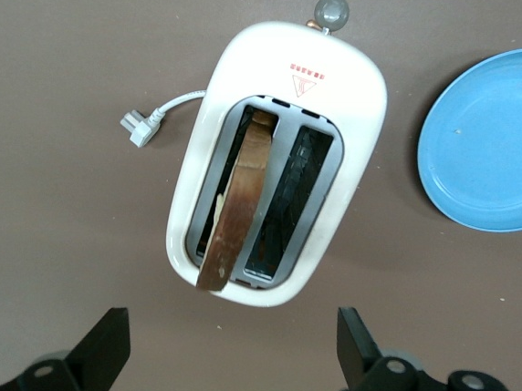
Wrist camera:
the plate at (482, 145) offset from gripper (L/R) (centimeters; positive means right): 26.1
